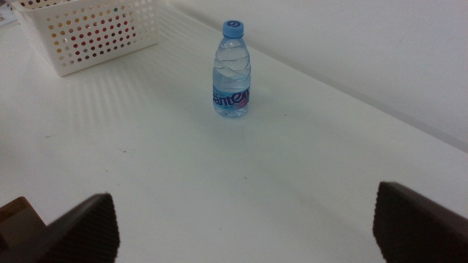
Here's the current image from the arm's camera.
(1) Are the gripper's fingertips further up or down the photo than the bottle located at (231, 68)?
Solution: down
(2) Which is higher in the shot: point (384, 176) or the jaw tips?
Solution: point (384, 176)
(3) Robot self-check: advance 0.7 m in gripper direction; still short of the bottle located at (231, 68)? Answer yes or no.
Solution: no
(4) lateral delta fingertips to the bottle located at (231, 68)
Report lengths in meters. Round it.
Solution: left: 0.01
